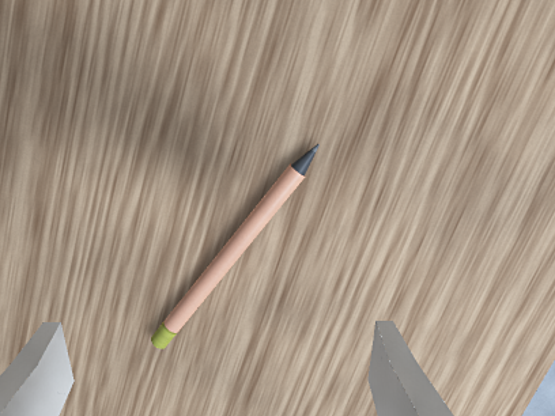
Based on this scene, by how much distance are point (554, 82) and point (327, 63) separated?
9.0 centimetres

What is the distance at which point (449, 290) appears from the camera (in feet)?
0.76

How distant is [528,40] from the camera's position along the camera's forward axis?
19.8 centimetres

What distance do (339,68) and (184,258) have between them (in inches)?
4.22

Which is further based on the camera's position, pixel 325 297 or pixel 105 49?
pixel 325 297

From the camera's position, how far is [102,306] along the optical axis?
0.23 m

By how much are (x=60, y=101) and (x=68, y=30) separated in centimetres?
2.9

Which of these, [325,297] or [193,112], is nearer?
[193,112]

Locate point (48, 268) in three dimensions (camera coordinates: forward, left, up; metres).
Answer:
(0.229, 0.107, -0.028)

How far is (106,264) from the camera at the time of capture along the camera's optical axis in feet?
0.75

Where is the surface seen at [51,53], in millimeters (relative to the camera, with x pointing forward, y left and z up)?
(200, 92, 63)

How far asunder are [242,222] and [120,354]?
0.304 feet

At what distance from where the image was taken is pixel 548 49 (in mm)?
199

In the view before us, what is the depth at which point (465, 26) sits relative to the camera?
19.6 centimetres

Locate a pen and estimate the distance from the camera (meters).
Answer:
(234,249), 0.216 meters

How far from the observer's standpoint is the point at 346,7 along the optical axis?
0.638 ft

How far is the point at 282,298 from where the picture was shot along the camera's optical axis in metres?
0.23
